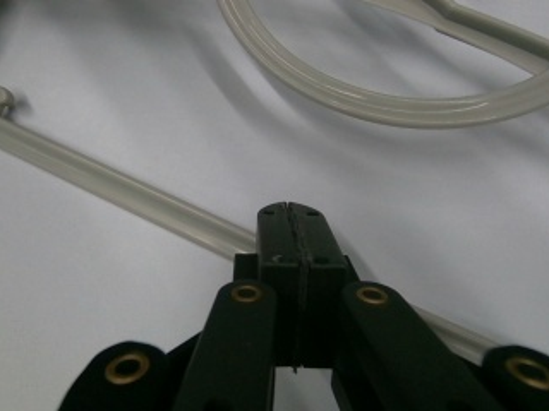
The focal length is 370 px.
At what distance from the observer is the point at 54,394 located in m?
0.097

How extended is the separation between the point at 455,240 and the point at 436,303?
0.028 metres

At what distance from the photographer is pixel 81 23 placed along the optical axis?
6.28 inches

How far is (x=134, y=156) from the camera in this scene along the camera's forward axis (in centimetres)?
13.7

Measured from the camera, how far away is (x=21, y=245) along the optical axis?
0.122 m

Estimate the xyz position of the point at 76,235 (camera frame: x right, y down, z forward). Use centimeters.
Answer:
(-6.8, 1.0, 12.4)

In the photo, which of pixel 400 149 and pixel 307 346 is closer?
pixel 307 346

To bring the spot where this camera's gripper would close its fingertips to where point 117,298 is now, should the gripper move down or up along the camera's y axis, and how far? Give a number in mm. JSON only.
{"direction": "down", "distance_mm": 24}

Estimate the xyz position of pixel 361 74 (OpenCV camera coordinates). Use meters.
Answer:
(0.034, -0.052, 0.151)

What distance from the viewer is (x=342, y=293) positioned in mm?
69

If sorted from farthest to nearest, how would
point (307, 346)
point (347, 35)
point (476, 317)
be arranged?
point (347, 35), point (476, 317), point (307, 346)

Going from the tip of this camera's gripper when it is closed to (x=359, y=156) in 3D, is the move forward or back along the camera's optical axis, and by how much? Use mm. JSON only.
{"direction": "forward", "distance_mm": 28}

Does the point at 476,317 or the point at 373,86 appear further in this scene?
the point at 373,86

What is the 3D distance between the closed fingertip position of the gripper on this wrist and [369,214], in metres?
0.037

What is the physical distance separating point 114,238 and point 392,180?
100 millimetres

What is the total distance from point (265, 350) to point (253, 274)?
0.101 feet

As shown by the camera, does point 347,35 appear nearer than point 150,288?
No

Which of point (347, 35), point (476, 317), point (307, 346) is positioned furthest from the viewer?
point (347, 35)

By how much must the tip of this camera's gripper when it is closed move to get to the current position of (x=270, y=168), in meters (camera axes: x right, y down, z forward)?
(-0.003, -0.020, 0.025)

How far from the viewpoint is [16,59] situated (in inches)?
5.99

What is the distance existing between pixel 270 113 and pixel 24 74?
0.105 metres

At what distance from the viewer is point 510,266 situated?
124mm

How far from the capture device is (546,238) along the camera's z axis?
128 mm

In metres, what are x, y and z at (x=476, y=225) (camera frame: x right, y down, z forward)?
(0.068, 0.007, 0.130)

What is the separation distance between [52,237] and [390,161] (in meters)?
0.123

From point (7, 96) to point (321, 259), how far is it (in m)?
0.145

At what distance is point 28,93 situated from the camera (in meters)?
0.146
